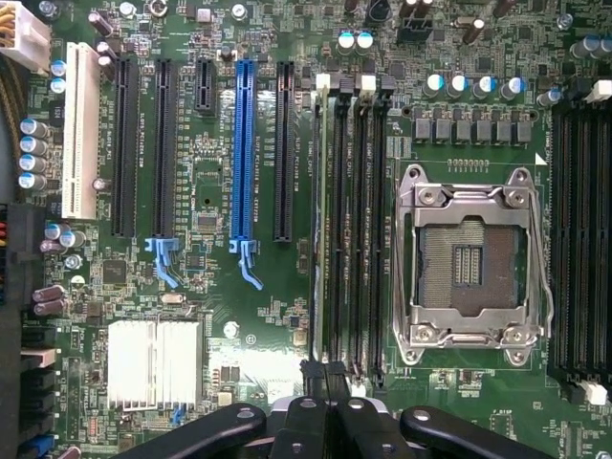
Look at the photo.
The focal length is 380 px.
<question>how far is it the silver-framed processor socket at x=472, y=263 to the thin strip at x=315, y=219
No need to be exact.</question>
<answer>They're about 8 centimetres apart.</answer>
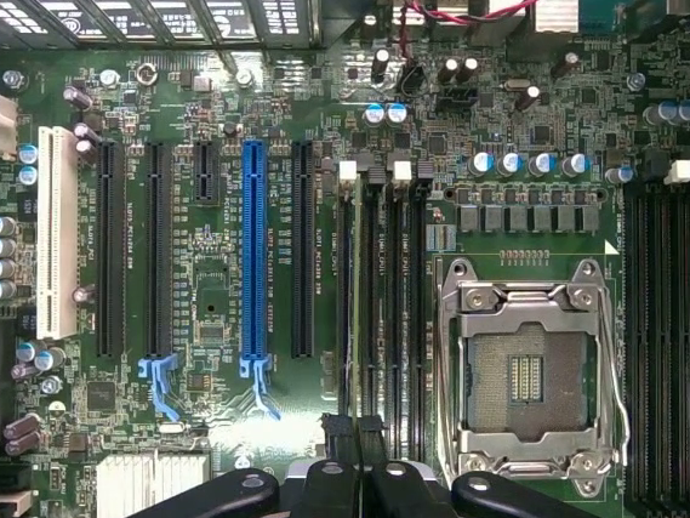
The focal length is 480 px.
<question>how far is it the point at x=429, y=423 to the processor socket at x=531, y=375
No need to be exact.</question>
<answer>They're about 5 centimetres apart.</answer>
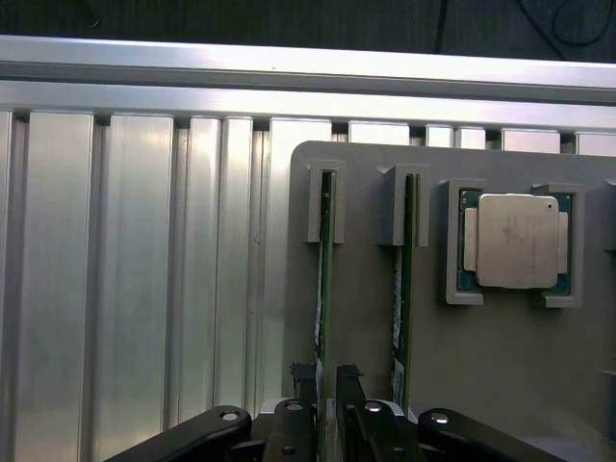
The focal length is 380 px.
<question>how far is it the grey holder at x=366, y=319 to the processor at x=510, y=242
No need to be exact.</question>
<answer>They're about 7 centimetres apart.</answer>
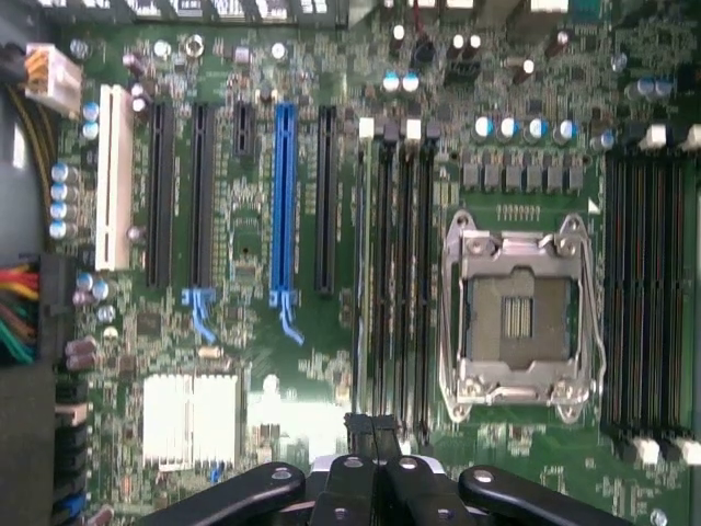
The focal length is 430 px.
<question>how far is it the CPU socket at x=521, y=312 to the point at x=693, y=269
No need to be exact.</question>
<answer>They're about 9 centimetres apart.</answer>
